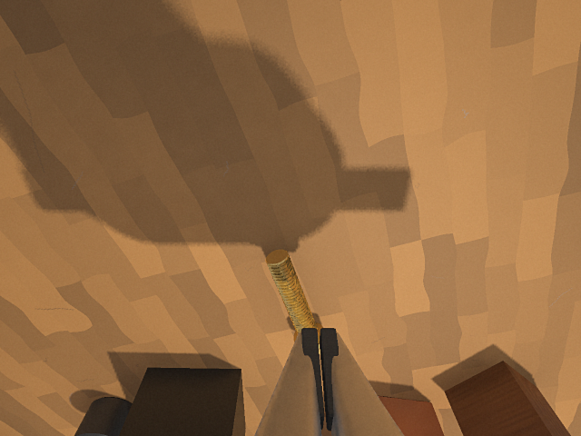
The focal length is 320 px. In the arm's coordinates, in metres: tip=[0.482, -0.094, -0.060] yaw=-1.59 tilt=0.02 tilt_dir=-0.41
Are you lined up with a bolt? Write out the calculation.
Bolt: at (291, 292)
Where the gripper would land: (311, 271)
Offset right in the image ~ -0.009 m
Offset up in the image ~ -0.001 m
Image right, in the arm's axes = (cos(yaw), sin(yaw)) = (cos(-1.59), sin(-1.59)) = (-0.019, -1.000)
Image up, in the arm's axes = (-sin(yaw), cos(yaw)) = (1.000, -0.019)
Move = offset right * image right + offset up * image up = -0.009 * (-0.019, -1.000) + (-0.001) * (1.000, -0.019) = (-0.001, 0.009) m
Target = tip + move = (0.482, -0.094) + (-0.001, 0.009) = (0.481, -0.085) m
Distance to move = sqrt((-0.001)**2 + 0.009**2) = 0.009 m
Lined up (within 0.02 m)? 0.009 < 0.02, so yes
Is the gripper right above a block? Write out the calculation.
Block: at (188, 403)
Where the gripper would land: (311, 271)
Offset right in the image ~ -0.061 m
Offset up in the image ~ -0.069 m
Image right, in the arm's axes = (cos(yaw), sin(yaw)) = (cos(-1.59), sin(-1.59)) = (-0.019, -1.000)
Image up, in the arm's axes = (-sin(yaw), cos(yaw)) = (1.000, -0.019)
Move = offset right * image right + offset up * image up = -0.061 * (-0.019, -1.000) + (-0.069) * (1.000, -0.019) = (-0.068, 0.062) m
Target = tip + move = (0.482, -0.094) + (-0.068, 0.062) = (0.414, -0.032) m
Distance to move = sqrt((-0.068)**2 + 0.062**2) = 0.092 m
Lined up (within 0.02 m)? 0.092 >= 0.02, so no
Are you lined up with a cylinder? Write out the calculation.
Cylinder: at (104, 417)
Where the gripper would land: (311, 271)
Offset right in the image ~ -0.114 m
Offset up in the image ~ -0.096 m
Image right, in the arm's axes = (cos(yaw), sin(yaw)) = (cos(-1.59), sin(-1.59)) = (-0.019, -1.000)
Image up, in the arm's axes = (-sin(yaw), cos(yaw)) = (1.000, -0.019)
Move = offset right * image right + offset up * image up = -0.114 * (-0.019, -1.000) + (-0.096) * (1.000, -0.019) = (-0.094, 0.116) m
Target = tip + move = (0.482, -0.094) + (-0.094, 0.116) = (0.388, 0.022) m
Distance to move = sqrt((-0.094)**2 + 0.116**2) = 0.149 m
Lined up (within 0.02 m)? 0.149 >= 0.02, so no
